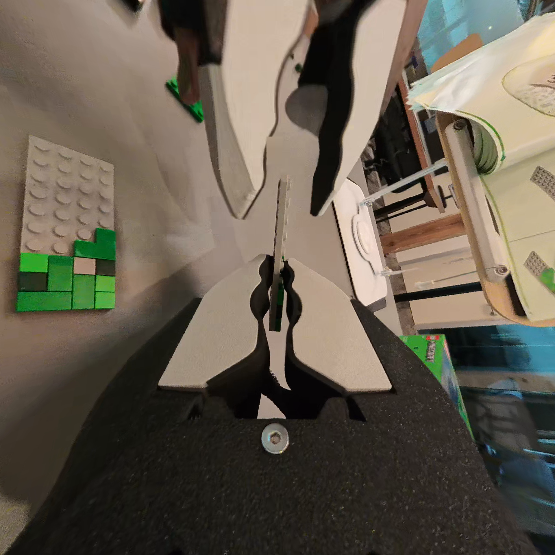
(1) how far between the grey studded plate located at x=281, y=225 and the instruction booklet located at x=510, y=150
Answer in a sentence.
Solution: The grey studded plate located at x=281, y=225 and the instruction booklet located at x=510, y=150 sit about 29.2 centimeters from each other.
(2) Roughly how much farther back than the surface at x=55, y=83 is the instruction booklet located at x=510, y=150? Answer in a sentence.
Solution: The additional distance from the camera to the instruction booklet located at x=510, y=150, beyond the surface at x=55, y=83, is 12.2 centimeters.
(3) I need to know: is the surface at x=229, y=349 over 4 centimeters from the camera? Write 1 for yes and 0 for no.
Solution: 1
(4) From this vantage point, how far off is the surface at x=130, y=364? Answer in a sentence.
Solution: Seen from the camera, the surface at x=130, y=364 lies at a depth of 6.9 centimeters.
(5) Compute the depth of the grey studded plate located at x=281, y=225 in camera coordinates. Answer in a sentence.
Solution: The estimated depth of the grey studded plate located at x=281, y=225 from the camera is 11.2 centimeters.
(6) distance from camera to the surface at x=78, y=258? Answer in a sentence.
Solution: The distance between the lens and the surface at x=78, y=258 is 10.7 centimeters.
